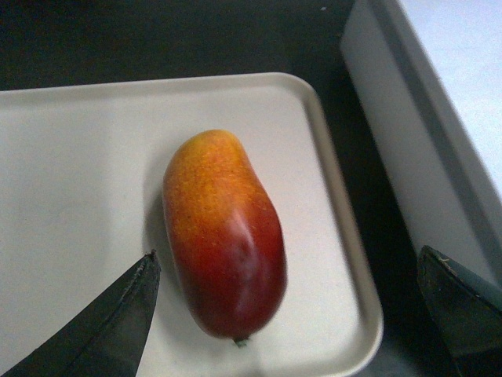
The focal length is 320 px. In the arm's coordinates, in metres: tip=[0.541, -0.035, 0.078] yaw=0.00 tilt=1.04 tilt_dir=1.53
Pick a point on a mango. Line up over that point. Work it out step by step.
Mango: pixel (223, 235)
Where the gripper would land: (271, 300)
Offset right in the picture ~ -0.023 m
Offset up in the picture ~ 0.029 m
Picture right, in the arm's axes = (cos(yaw), sin(yaw)) = (cos(0.00), sin(0.00)) = (1.000, 0.000)
Picture up, in the arm's axes = (-sin(yaw), cos(yaw)) = (0.000, 1.000)
Move = offset right * picture right + offset up * picture up = -0.023 * (1.000, 0.000) + 0.029 * (0.000, 1.000) = (-0.023, 0.029) m
Target = tip + move = (0.541, -0.035) + (-0.023, 0.029) = (0.518, -0.006) m
Distance to move = sqrt((-0.023)**2 + 0.029**2) = 0.037 m
Lined up before the move (within 0.02 m)? 0.037 >= 0.02, so no
